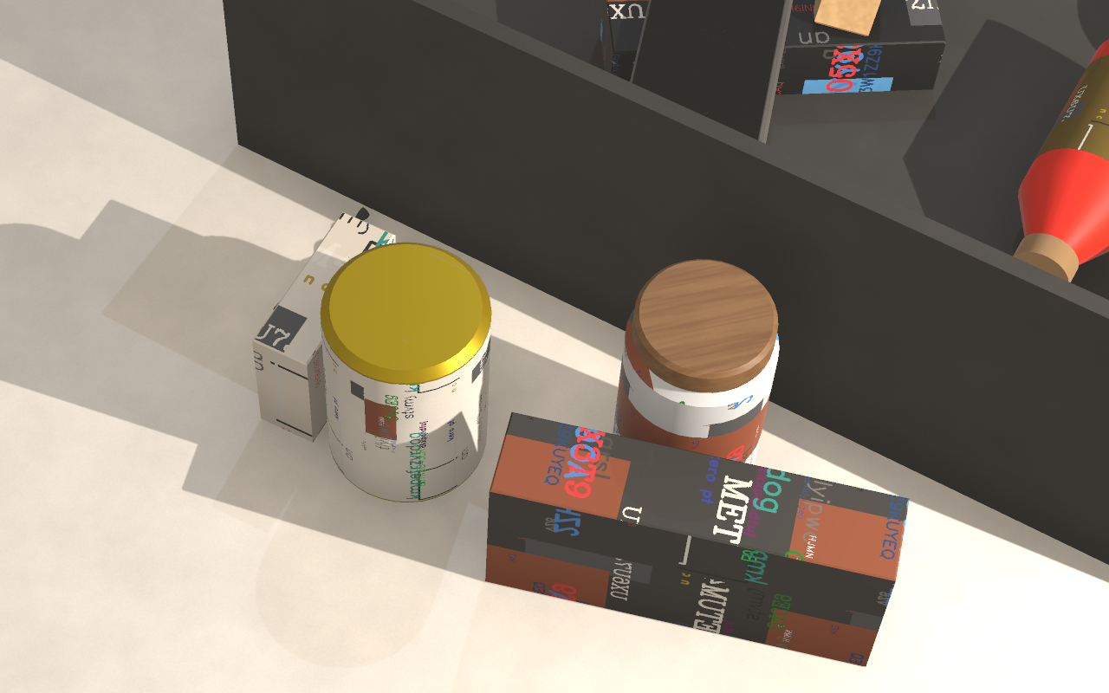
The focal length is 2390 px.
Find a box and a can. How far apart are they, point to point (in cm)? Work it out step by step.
Box: at (692, 539), depth ~ 100.8 cm
Can: at (406, 370), depth ~ 101.3 cm
Difference in the image plane ~ 14.0 cm
Depth difference = 101.3 - 100.8 = 0.5 cm
Distance = sqrt(difference in the image plane**2 + depth difference**2) = sqrt(14.0**2 + 0.5**2) = 14.0 cm
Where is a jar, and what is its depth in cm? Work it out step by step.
Position in the image: (699, 360)
Opposite edges: (679, 448), (719, 261)
Span in the image = sqrt((719 - 679)**2 + (448 - 261)**2) = 191 px
True span ~ 8.2 cm
Distance = focal length * true span / span in the image = 2390 * 8.2 / 191 = 102.6 cm
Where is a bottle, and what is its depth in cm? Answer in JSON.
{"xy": [1071, 181], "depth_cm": 115.1}
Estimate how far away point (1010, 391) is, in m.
1.041
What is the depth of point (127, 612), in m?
1.067
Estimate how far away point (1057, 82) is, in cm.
125.6
